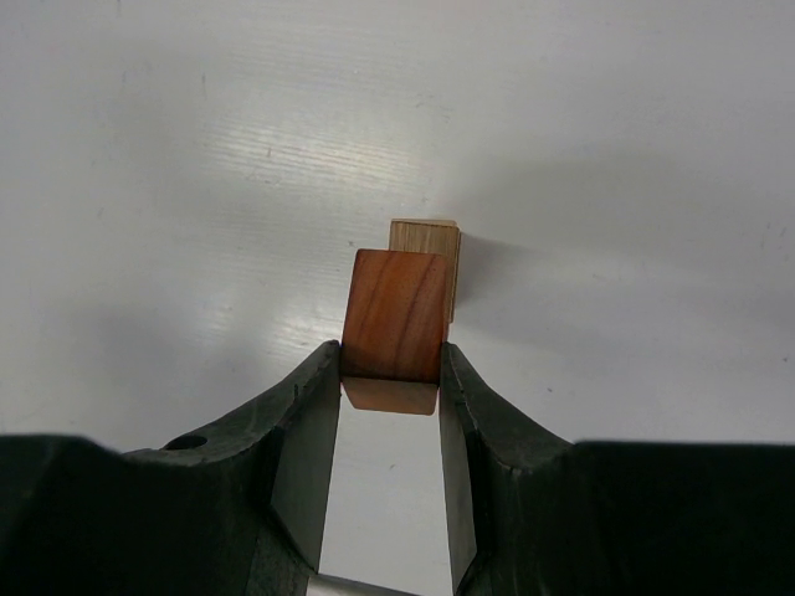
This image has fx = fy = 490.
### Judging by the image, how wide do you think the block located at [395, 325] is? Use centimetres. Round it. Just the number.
3

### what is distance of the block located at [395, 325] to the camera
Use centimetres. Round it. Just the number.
15

